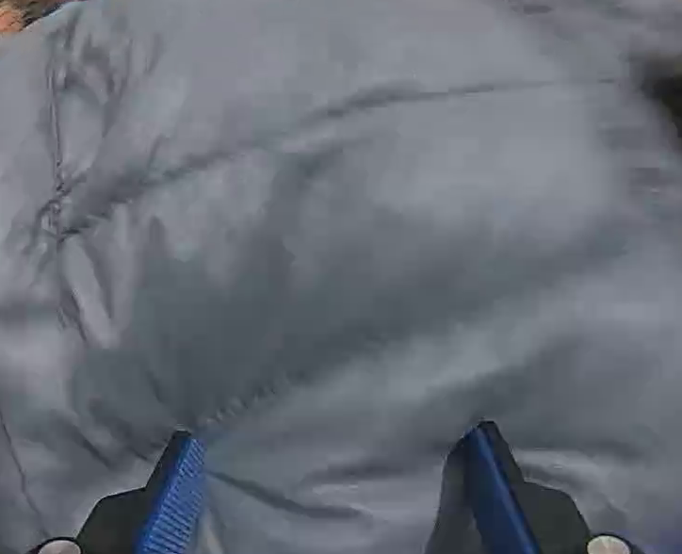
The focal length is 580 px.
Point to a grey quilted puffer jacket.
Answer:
(233, 219)

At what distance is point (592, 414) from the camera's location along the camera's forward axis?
12.4 cm

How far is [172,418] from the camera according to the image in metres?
0.122

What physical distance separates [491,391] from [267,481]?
0.052m

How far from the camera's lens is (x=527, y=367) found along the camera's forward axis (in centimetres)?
12.2

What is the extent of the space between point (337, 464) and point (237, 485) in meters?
0.022

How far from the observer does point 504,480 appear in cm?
9.8

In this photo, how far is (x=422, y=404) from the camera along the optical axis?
118 mm

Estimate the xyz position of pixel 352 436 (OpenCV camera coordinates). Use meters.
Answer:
(0.003, 0.033, 0.118)

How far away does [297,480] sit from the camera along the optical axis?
118mm

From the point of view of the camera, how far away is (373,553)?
0.372ft

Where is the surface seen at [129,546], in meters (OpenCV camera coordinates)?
(-0.033, 0.042, 0.079)

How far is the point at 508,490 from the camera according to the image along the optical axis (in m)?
0.095
